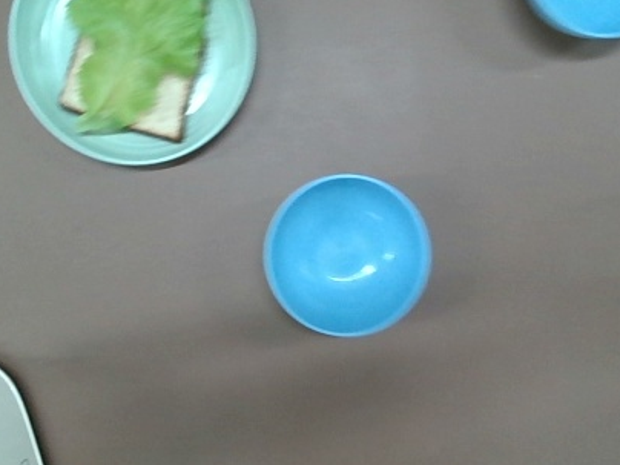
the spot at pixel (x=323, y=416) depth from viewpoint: 55.3 cm
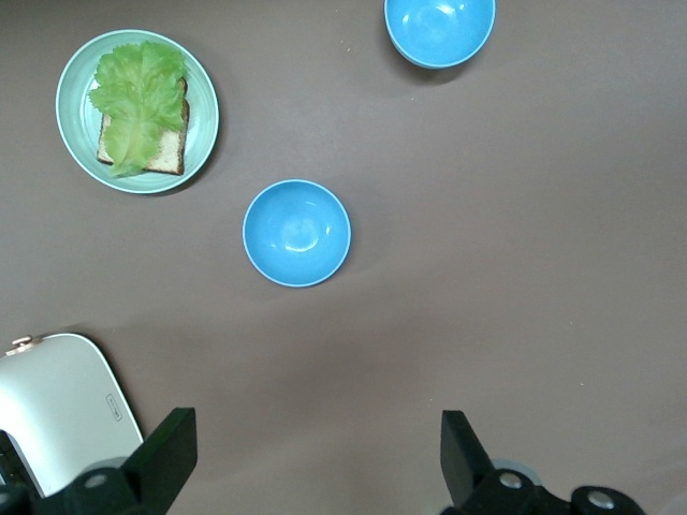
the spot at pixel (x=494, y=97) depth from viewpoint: 56.1 cm
